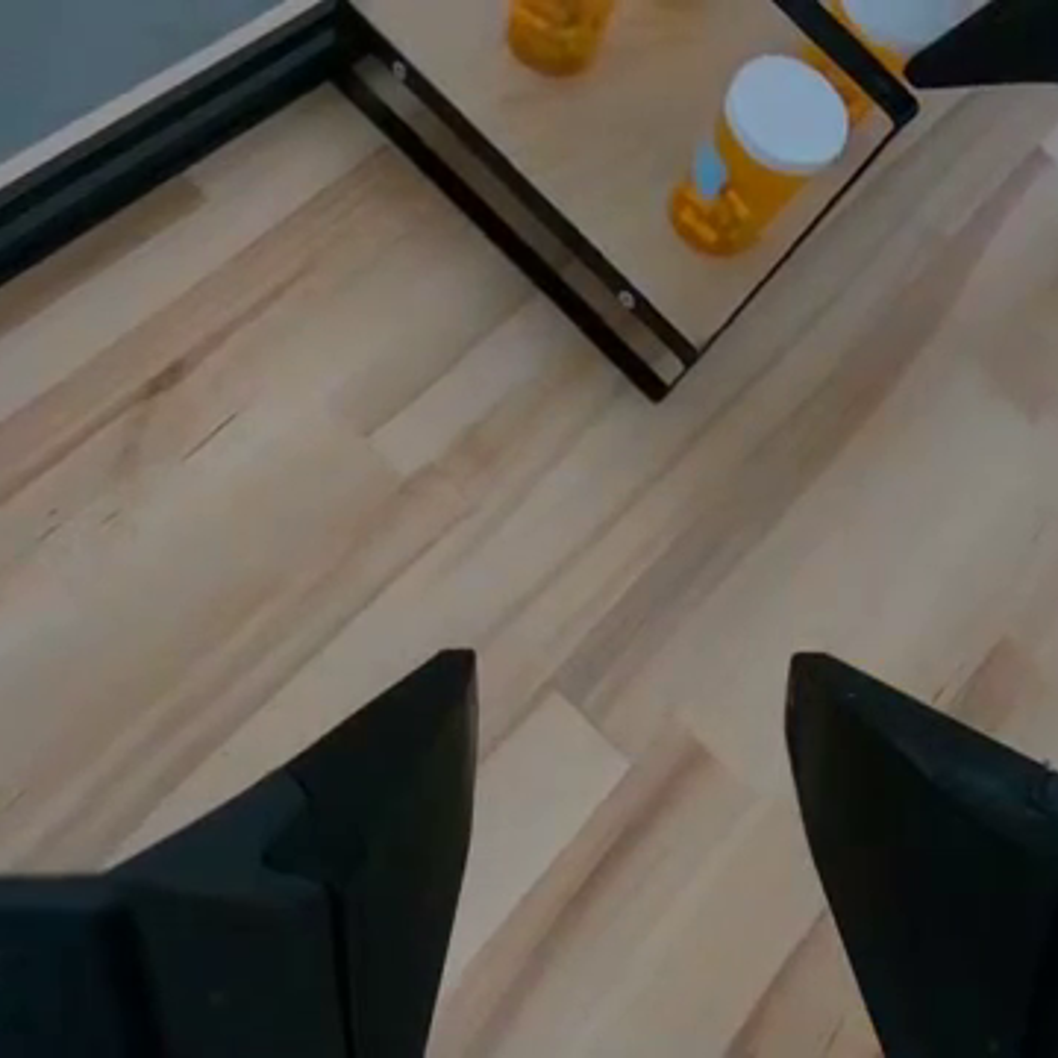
1. Determine whether the white cap seen at (786, 116) is narrower than 10 cm.
Yes
2. So how far away from us is the white cap seen at (786, 116) in this picture? Answer in a sentence.
I'd say 32.8 cm.
